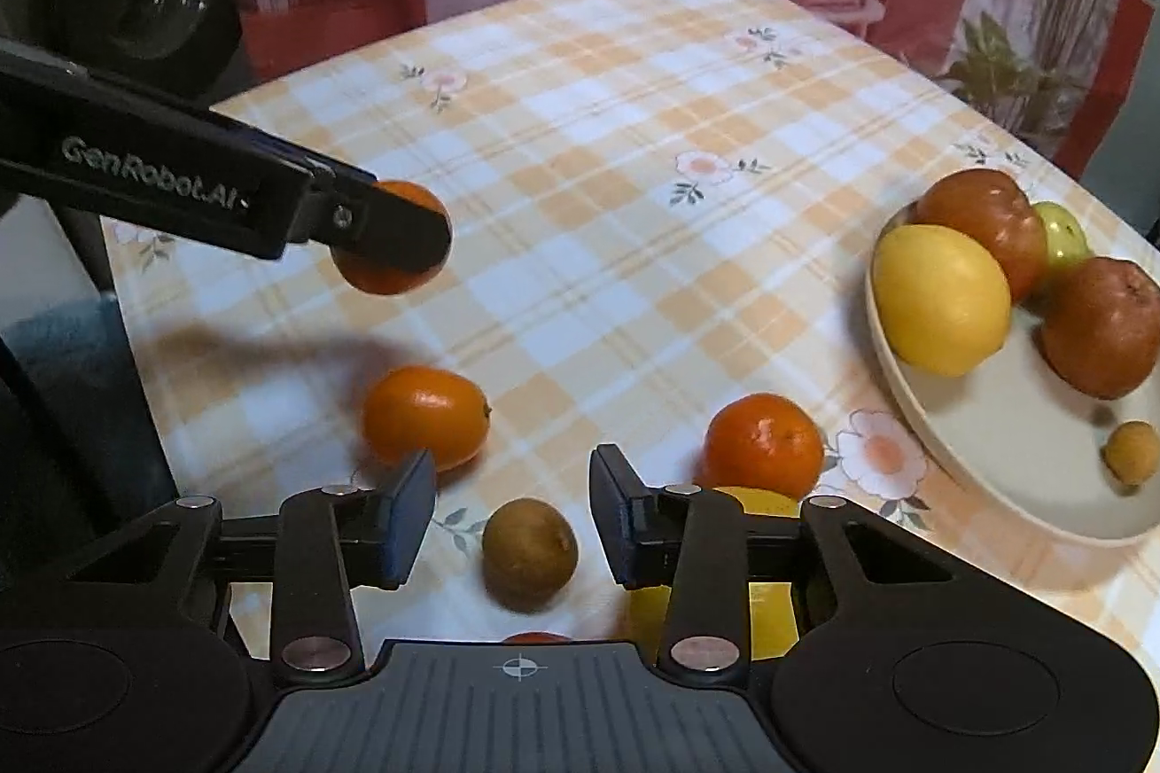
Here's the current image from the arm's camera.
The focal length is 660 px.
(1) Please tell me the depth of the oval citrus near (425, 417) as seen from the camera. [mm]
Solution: 198 millimeters, roughly.
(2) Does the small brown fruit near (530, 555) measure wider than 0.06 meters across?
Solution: Nope
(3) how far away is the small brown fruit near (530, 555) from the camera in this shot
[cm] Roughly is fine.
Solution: I'd say 17 centimeters.
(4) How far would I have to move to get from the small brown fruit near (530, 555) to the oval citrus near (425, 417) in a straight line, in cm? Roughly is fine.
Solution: Around 5 centimeters, point to point.
